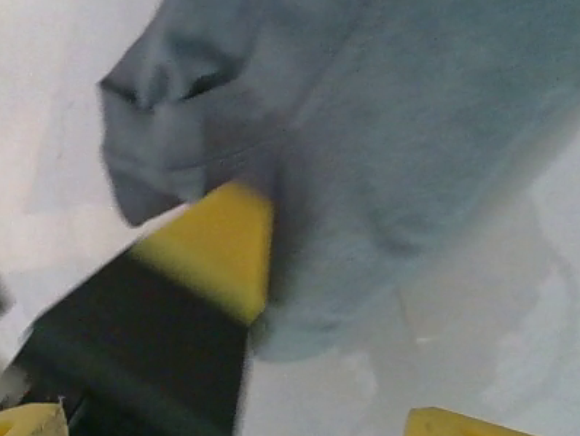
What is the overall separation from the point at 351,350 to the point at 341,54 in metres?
0.126

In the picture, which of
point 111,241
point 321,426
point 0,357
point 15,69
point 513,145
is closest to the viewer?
point 513,145

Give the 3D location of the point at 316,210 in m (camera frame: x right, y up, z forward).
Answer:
(0.008, 0.002, 0.183)

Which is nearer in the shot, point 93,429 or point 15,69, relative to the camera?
point 93,429

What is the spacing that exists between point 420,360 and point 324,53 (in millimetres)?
120

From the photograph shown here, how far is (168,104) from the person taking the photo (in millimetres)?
201

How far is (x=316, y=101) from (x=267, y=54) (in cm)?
2.1

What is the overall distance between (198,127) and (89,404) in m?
0.101

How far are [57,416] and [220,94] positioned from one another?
0.410 feet

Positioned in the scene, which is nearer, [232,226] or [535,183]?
[232,226]

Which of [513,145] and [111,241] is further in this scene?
[111,241]

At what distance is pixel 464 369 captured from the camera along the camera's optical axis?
20.8 cm

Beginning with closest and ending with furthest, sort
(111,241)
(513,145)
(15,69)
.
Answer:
(513,145), (111,241), (15,69)

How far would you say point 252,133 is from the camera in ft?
0.616

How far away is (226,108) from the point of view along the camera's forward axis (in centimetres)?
18.8

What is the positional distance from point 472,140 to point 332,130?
39 mm

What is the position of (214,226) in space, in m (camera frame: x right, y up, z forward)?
(-0.019, -0.002, 0.143)

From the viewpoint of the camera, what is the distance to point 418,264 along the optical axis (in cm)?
19.3

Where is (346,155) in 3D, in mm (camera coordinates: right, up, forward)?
(16, 19, 175)

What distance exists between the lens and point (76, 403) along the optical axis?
12.9cm

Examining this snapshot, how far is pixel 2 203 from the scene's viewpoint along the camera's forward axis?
473 mm

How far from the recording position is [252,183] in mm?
192

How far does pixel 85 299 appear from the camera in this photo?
0.128m
